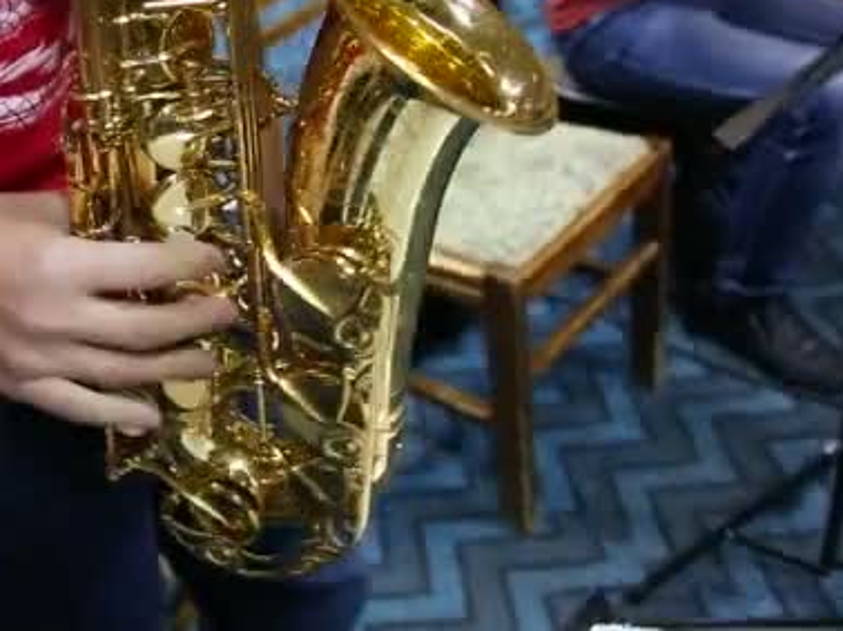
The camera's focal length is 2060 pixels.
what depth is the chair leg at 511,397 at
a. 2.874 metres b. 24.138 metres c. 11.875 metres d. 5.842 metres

a. 2.874 metres

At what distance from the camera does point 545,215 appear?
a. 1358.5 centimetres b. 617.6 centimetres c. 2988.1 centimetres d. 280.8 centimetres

d. 280.8 centimetres

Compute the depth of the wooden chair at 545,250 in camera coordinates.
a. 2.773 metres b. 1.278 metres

a. 2.773 metres

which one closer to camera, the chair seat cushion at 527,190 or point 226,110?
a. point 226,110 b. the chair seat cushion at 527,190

a. point 226,110

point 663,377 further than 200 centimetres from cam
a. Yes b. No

a. Yes

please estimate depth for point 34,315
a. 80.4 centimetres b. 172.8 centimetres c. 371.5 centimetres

b. 172.8 centimetres

